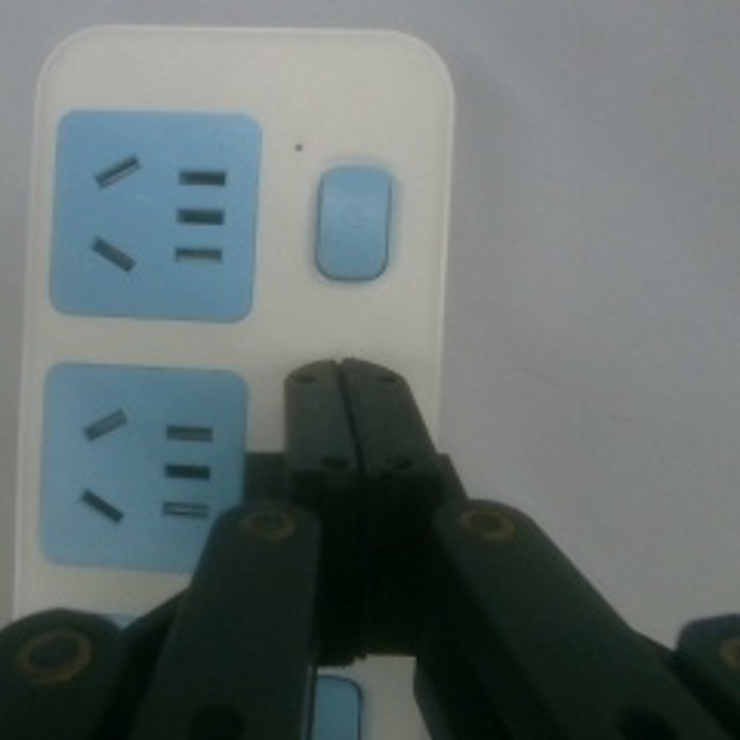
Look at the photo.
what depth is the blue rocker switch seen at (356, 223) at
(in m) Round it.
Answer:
Roughly 0.11 m from the viewpoint.
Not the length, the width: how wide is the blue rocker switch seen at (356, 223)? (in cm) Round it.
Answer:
Just about 1 cm.
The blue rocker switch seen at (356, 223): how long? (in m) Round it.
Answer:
0.02 m, roughly.
